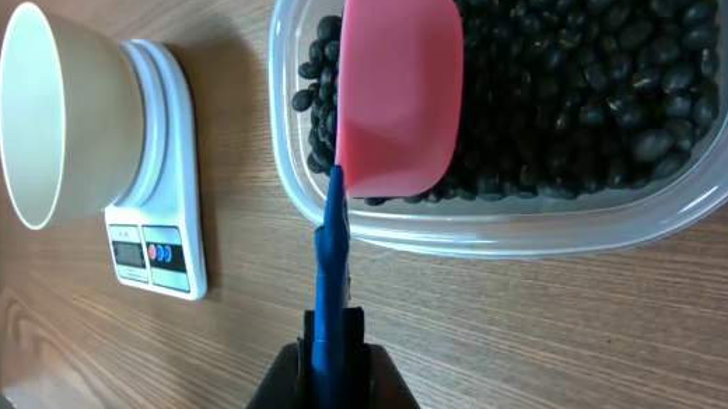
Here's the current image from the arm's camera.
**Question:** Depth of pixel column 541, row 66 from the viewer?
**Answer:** 17.2 centimetres

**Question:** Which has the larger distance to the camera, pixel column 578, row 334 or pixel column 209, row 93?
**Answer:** Pixel column 209, row 93

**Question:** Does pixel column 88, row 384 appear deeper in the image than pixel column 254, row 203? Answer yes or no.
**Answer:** Yes

